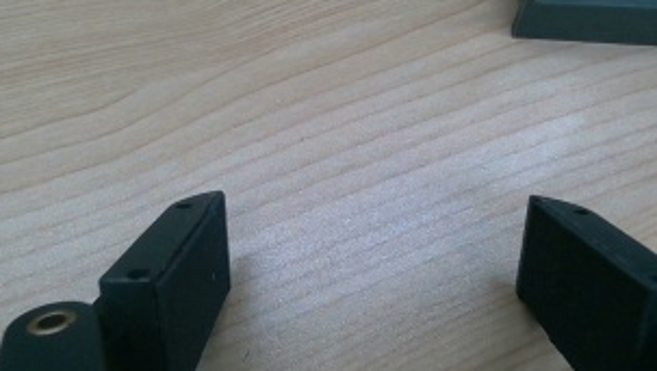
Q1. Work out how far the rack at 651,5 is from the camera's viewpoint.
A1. 0.136 m

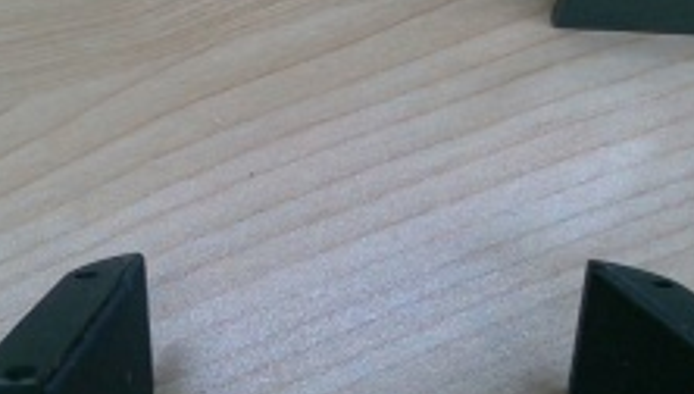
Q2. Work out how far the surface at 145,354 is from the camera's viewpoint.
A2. 0.086 m

